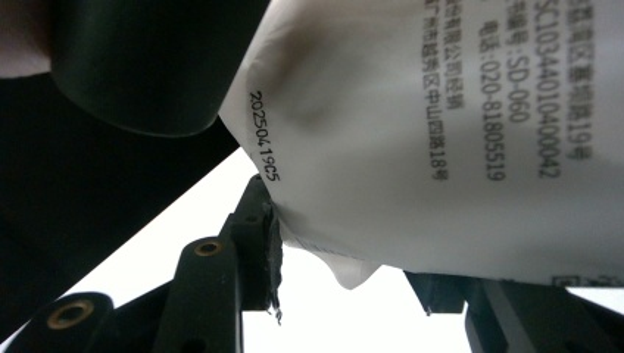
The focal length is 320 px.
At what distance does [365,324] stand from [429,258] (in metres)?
0.153

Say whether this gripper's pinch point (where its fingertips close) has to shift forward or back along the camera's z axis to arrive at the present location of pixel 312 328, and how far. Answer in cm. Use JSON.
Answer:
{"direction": "forward", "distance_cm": 9.8}

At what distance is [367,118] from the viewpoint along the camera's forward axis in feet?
0.200

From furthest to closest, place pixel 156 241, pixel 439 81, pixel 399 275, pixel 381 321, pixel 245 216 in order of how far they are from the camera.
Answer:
pixel 156 241
pixel 399 275
pixel 381 321
pixel 245 216
pixel 439 81

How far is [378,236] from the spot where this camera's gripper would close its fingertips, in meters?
0.043

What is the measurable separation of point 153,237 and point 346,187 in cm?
37.9

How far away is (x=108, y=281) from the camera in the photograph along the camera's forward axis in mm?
338

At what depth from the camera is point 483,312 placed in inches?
2.61

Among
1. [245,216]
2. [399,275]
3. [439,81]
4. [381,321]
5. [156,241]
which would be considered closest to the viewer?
[439,81]

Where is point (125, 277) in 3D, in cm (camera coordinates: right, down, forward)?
(-19.6, 10.7, 33.5)

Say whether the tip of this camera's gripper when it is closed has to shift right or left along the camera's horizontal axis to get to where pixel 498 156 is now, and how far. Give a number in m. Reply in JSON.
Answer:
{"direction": "right", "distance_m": 0.022}

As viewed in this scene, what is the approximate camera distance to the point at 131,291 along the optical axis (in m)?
0.310

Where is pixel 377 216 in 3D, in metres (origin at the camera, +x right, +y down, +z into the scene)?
(0.014, 0.009, 0.068)

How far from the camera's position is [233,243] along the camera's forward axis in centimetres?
7.4

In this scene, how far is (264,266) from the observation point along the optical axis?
76 mm

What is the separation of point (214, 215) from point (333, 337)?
0.227 m

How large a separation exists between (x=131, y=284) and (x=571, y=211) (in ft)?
1.197

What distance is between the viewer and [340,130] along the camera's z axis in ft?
0.212

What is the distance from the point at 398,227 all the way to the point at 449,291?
0.023m

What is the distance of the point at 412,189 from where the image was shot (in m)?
0.061

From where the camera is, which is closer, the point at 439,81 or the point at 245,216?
the point at 439,81

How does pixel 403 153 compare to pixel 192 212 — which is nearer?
pixel 403 153

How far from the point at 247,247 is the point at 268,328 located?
0.172 m

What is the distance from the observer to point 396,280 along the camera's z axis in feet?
0.717

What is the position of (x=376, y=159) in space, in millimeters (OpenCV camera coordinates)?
(13, -3, 62)

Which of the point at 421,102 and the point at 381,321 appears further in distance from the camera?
the point at 381,321

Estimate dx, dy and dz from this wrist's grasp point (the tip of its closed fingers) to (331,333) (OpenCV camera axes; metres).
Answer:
(0.004, 0.093, 0.090)
